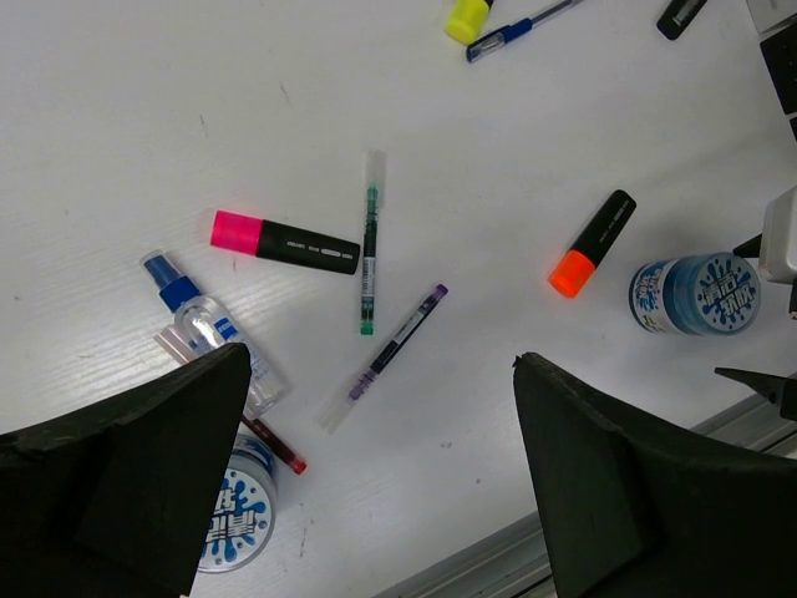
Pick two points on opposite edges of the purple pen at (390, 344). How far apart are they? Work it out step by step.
Actual size ≈ 14.0 cm
Edge pixels: (323, 426), (440, 284)
Apparent size = √((440 - 323)² + (426 - 284)²) = 184 px
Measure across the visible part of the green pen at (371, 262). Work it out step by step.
Actual size ≈ 14.2 cm
Edge pixels: (369, 334), (376, 151)
Apparent size = √((376 - 369)² + (334 - 151)²) = 183 px
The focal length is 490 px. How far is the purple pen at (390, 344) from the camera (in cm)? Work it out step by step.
Distance = focal length × actual size / apparent size = 490 × 14.0 / 184 = 37.3 cm
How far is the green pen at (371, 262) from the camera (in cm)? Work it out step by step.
Distance = focal length × actual size / apparent size = 490 × 14.2 / 183 = 38.0 cm
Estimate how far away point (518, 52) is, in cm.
41.0
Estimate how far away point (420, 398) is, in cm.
38.2
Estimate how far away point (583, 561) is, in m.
0.09
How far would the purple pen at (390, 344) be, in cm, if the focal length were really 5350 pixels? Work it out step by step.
Distance = focal length × actual size / apparent size = 5350 × 14.0 / 184 = 407.1 cm
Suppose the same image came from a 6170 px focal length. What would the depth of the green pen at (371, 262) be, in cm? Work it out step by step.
Distance = focal length × actual size / apparent size = 6170 × 14.2 / 183 = 478.8 cm
